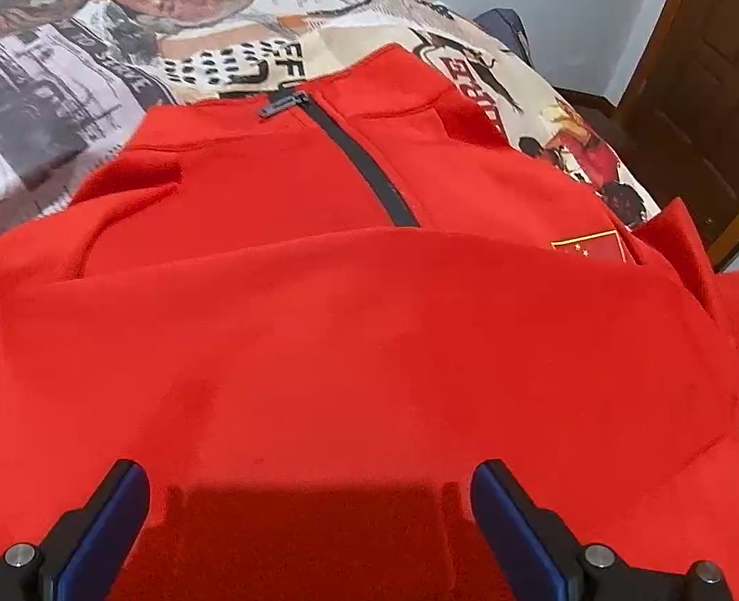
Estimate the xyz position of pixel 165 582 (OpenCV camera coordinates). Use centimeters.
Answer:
(-6.5, 9.2, 10.9)

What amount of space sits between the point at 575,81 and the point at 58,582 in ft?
6.949

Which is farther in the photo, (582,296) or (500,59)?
(500,59)

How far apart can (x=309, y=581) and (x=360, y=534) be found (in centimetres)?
2.3

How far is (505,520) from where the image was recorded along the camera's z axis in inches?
3.52

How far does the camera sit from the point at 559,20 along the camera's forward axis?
130.5 cm

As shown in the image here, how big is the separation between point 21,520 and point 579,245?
1.004 ft

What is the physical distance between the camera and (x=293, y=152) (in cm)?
22.5

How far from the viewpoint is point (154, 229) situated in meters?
0.193

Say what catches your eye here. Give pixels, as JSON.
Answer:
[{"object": "wooden door", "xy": [733, 69]}]

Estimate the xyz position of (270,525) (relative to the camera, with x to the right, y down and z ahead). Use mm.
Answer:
(-31, 73, 125)

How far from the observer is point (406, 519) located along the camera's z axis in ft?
0.429

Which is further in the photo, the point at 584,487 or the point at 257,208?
the point at 257,208

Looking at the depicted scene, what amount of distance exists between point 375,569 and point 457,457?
0.161 feet

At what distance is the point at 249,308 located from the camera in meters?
0.170

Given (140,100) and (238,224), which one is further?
(140,100)

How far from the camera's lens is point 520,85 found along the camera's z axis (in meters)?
0.384

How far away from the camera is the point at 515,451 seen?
0.154 m
